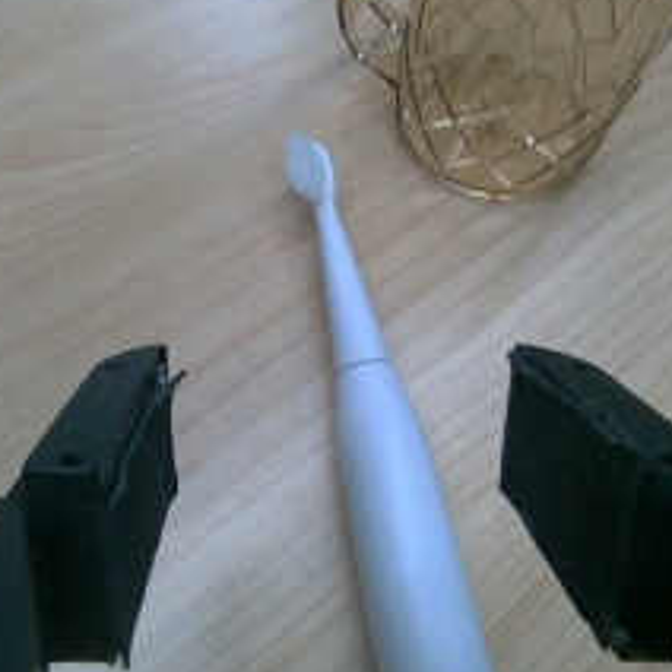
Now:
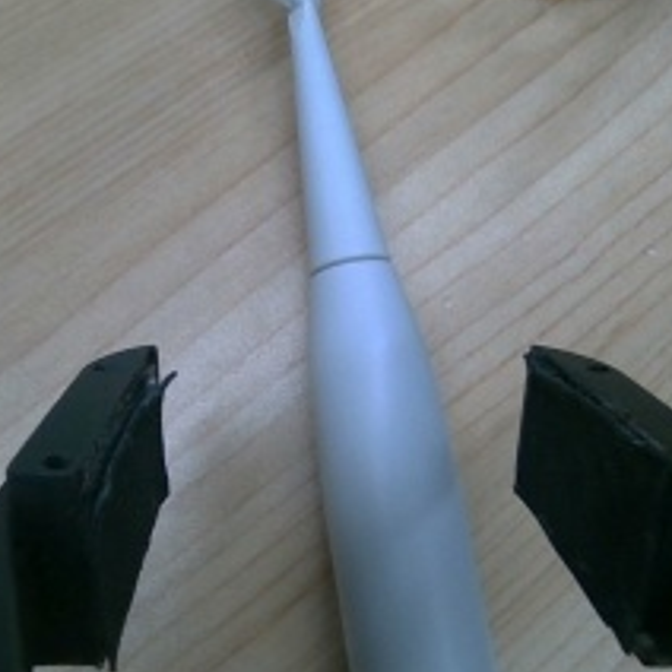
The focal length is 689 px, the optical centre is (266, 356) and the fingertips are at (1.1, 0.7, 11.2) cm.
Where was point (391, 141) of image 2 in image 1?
[387, 292]
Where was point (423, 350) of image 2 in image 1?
[420, 429]
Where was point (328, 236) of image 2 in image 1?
[348, 346]
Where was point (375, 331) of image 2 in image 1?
[386, 409]
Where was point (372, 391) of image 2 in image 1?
[385, 455]
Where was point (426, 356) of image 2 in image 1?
[423, 434]
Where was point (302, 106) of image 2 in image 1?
[327, 261]
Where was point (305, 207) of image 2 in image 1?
[330, 330]
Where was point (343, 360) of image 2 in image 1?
[363, 430]
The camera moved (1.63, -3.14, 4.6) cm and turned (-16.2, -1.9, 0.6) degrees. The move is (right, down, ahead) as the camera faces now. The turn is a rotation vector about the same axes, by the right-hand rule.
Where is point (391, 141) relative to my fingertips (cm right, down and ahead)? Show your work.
Match in image 1: (387, 292)
Lens distortion: small
With the camera's turn undone = (387, 292) rotated by (16.2, 1.9, -0.6) degrees = (418, 82)
Parallax in y = 82 − 141 = -59 px
Pixels from centre = 82 − 356 = -274 px
Depth = (focal length × move down − pixels from centre × move ahead) / parallax = (689 × (-3.14) − (-274) × 4.6) / (-59) = (-2163.46 − (-1260.4)) / (-59) = -903.06 / (-59) = 15.3 cm
Right of the camera = (x − centre x) × depth / focal length = (391 − 266) × 15.3 / 689 = 2.8 cm
Down from the camera = (y − centre y) × depth / focal length = (141 − 356) × 15.3 / 689 = -4.8 cm
From the fingertips = (right, down, depth) − fingertips = (2.8, -4.8, 15.3) − (1.1, 0.7, 11.2) = (1.7, -5.5, 4.1) cm
Is that point where the fingertips would close? no
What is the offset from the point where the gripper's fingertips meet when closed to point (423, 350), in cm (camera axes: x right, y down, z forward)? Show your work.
Match in image 1: (420, 429)
Lens distortion: small
With the camera's turn undone = (420, 429) rotated by (16.2, 1.9, -0.6) degrees = (446, 231)
Parallax in y = 231 − 350 = -119 px
Pixels from centre = 231 − 356 = -125 px
Depth = (focal length × move down − pixels from centre × move ahead) / parallax = (689 × (-3.14) − (-125) × 4.6) / (-119) = (-2163.46 − (-575)) / (-119) = -1588.46 / (-119) = 13.3 cm
Right of the camera = (x − centre x) × depth / focal length = (423 − 266) × 13.3 / 689 = 3.0 cm
Down from the camera = (y − centre y) × depth / focal length = (350 − 356) × 13.3 / 689 = -0.1 cm
From the fingertips = (right, down, depth) − fingertips = (3.0, -0.1, 13.3) − (1.1, 0.7, 11.2) = (1.9, -0.8, 2.1) cm
Is that point where the fingertips would close? no
